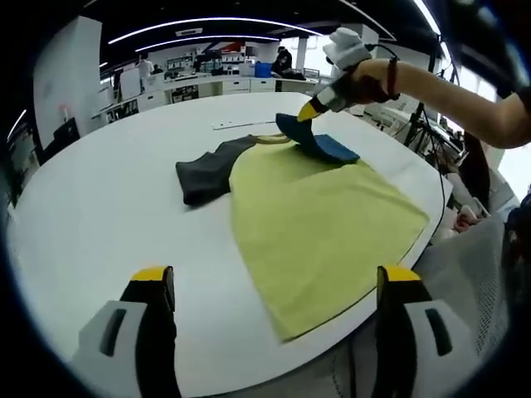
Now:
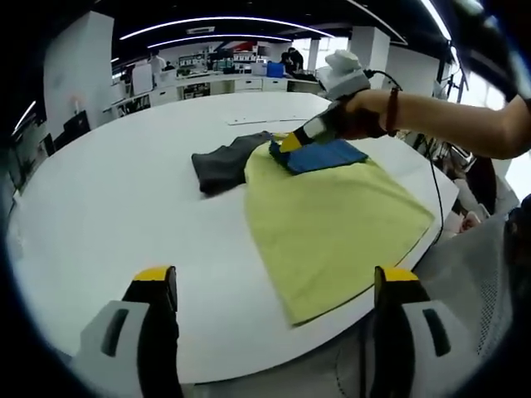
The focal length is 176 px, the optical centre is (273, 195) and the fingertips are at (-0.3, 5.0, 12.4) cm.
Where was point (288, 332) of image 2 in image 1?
[278, 347]
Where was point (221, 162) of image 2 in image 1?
[204, 171]
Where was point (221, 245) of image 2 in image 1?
[207, 259]
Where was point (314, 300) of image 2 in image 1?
[305, 314]
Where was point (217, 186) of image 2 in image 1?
[202, 197]
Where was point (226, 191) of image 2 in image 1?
[211, 202]
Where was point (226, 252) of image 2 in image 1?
[212, 266]
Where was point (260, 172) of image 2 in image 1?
[246, 179]
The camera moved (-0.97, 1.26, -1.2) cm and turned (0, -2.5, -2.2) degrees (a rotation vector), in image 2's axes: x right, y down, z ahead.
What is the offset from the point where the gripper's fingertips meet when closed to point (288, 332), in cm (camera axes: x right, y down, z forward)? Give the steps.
Match in image 1: (278, 347)
Lens distortion: too large to triangulate
Estimated depth ≈ 14.3 cm
Right of the camera ≈ 1.6 cm
Down from the camera ≈ 14.3 cm
Offset = (right, down, depth) - fingertips = (1.6, 14.3, 14.3) - (-0.3, 5.0, 12.4) = (1.9, 9.3, 1.9) cm
Is that point where the fingertips would close? no
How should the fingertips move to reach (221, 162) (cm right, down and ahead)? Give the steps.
Match in image 1: (204, 171)
Lens distortion: small
Without the rotation = (204, 171) rotated by (0, 2.5, 2.2) degrees = (214, 169)
Shift in x = 214 - 221 = -7 px, too small to triangulate
Estimated depth ≈ 32.0 cm
Right of the camera ≈ -10.0 cm
Down from the camera ≈ -6.5 cm
Offset = (right, down, depth) - fingertips = (-10.0, -6.5, 32.0) - (-0.3, 5.0, 12.4) = (-9.7, -11.5, 19.6) cm
Is that point where the fingertips would close? no
